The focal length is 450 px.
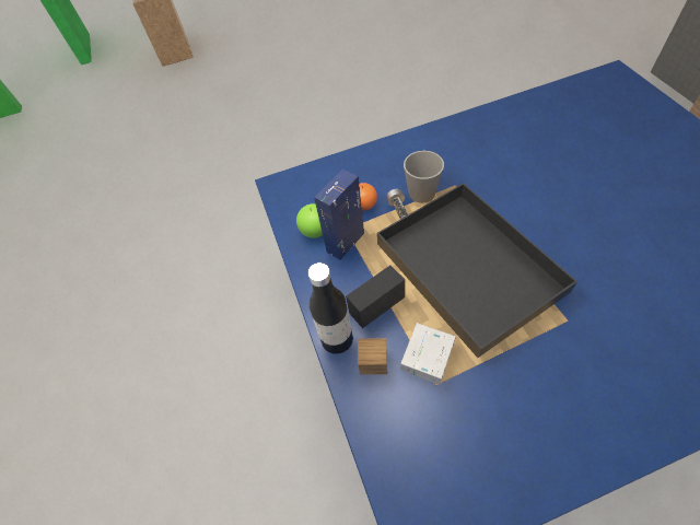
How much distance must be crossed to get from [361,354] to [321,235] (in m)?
0.30

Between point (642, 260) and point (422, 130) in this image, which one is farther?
point (422, 130)

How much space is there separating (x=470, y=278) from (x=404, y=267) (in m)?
0.13

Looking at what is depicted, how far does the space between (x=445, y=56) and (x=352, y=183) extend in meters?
1.91

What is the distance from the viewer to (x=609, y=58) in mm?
2247

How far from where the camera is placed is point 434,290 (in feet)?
2.83

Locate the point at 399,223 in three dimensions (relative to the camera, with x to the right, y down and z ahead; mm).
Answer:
(104, -81, 926)

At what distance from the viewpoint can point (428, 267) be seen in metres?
0.89

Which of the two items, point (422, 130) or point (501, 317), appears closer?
point (501, 317)

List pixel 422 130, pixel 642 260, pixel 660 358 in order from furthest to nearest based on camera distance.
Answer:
1. pixel 422 130
2. pixel 642 260
3. pixel 660 358

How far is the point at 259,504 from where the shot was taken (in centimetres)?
125.9

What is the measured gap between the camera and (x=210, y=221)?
1.88m

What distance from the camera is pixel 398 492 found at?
678mm

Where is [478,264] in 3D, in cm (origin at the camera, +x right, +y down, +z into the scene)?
(25.6, 0.3, 88.7)

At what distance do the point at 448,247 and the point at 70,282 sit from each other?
1.56 meters

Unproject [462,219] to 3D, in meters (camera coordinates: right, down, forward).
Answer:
(0.240, -0.093, 0.954)

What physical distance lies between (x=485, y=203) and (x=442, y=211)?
92 mm

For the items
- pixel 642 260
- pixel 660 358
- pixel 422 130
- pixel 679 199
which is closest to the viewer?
pixel 660 358

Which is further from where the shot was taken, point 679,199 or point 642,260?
point 679,199

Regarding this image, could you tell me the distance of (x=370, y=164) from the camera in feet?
3.54

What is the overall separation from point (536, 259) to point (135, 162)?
6.363ft

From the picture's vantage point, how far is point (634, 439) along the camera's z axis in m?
0.69

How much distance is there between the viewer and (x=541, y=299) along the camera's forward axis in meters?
0.83
